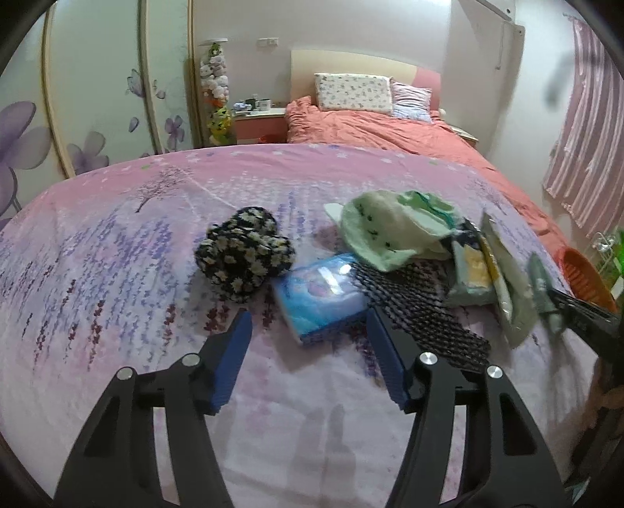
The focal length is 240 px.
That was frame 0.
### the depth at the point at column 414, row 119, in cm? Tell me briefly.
Roughly 169.7 cm.

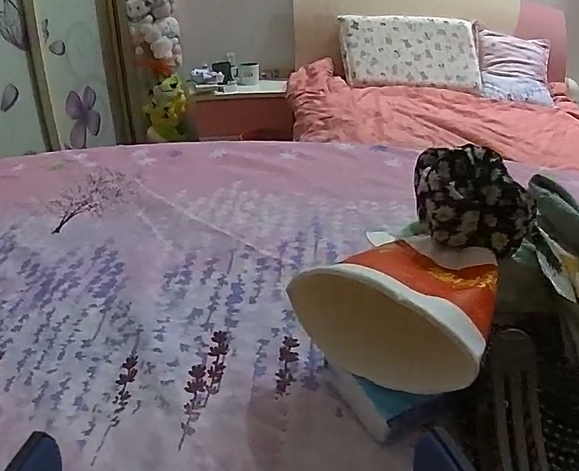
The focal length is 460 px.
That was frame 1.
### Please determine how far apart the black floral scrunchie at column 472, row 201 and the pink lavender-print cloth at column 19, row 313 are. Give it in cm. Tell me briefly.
Roughly 26.9 cm.

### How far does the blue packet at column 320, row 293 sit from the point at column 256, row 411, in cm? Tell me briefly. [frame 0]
Roughly 8.8 cm.

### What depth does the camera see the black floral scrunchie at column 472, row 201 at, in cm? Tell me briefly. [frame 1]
Estimated at 21.3 cm.

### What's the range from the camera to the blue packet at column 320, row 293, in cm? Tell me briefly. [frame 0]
Estimated at 15.9 cm.

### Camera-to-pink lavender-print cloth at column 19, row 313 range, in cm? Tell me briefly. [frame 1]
25.1 cm, roughly.

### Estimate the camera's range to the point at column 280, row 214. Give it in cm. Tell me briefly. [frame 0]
I'd estimate 25.4 cm.

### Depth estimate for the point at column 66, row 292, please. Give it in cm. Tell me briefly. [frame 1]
I'd estimate 27.2 cm.

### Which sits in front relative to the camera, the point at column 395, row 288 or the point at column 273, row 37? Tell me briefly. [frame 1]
The point at column 395, row 288 is nearer the lens.

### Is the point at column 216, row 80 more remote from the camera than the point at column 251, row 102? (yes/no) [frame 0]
No.

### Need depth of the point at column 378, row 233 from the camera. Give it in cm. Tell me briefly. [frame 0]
Maybe 20.1 cm.

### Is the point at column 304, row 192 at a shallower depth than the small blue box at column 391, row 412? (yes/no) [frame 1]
No.

